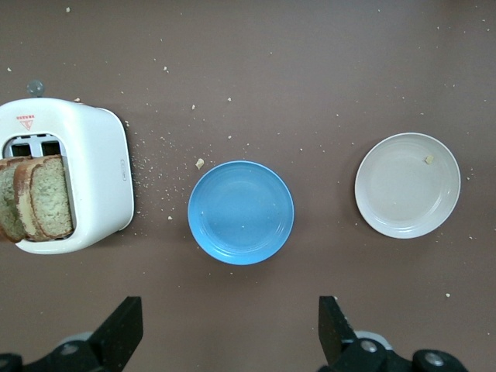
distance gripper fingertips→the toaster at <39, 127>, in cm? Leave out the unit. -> 39.7
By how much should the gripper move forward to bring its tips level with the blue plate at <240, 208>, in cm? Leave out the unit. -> 41.4
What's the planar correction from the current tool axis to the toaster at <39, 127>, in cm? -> left 27.9 / up 12.5
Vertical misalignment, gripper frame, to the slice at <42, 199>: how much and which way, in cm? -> up 3.1
